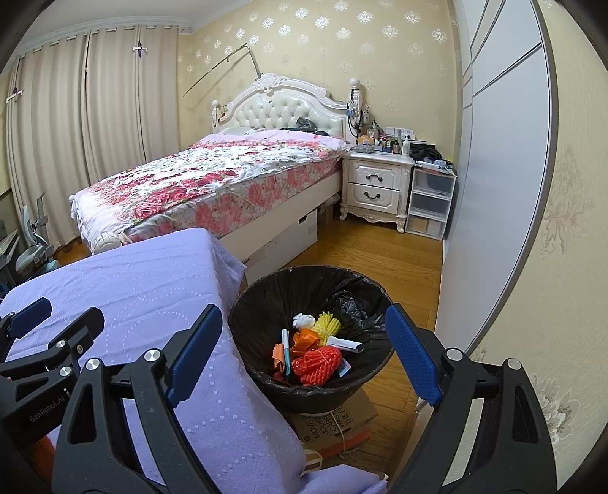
[request] The black-lined trash bin at column 262, row 304 and the flattened cardboard box at column 334, row 420: distance? Give it in mm. No need to be exact.
[reply] About 311 millimeters, straight-line.
[request] How far is the white wad at column 302, row 320 from where the picture was taken? Give it in mm. No need to be exact.
[reply] Depth: 441 millimeters.
[request] Give me the range from the camera to the black-lined trash bin at column 262, row 304. Give it in mm. No need to be exact.
[reply] It's about 422 millimeters away.
[request] Give me the depth of the teal pen-like stick at column 286, row 351. Give it in mm. No need to be exact.
[reply] I'd say 385 millimeters.
[request] How much distance separates the camera from the flattened cardboard box at column 334, row 420? Give it in mm. No need to be exact.
[reply] It's roughly 407 millimeters from the lens.
[request] How much further from the camera does the floral bed at column 212, row 182 appear to be than the white tube at column 343, row 344? Give it in mm. No need to be exact.
[reply] Just about 490 millimeters.
[request] How much more remote from the camera is the white nightstand at column 377, row 188 than pixel column 468, row 257? Give it in mm. No need to be exact.
[reply] The white nightstand at column 377, row 188 sits 963 millimeters further back.
[request] Depth of pixel column 426, row 78 from the viewer? Give it in mm. No need to be exact.
[reply] It's roughly 1359 millimeters from the lens.
